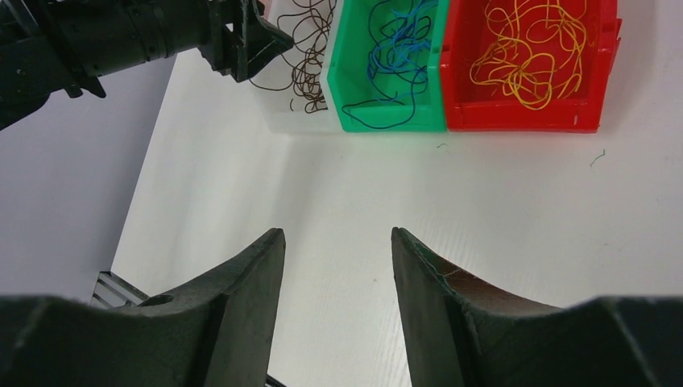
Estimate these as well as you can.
<question>Depth check: which is nearer the camera, the spot at (392,313) or the spot at (676,197)?</question>
<answer>The spot at (676,197).</answer>
<question>Camera distance of the spot at (175,35) in cm?</question>
<answer>28.8 cm.</answer>
<question>Estimate depth: the spot at (594,207). Report lengths in cm.</question>
<answer>28.4 cm.</answer>
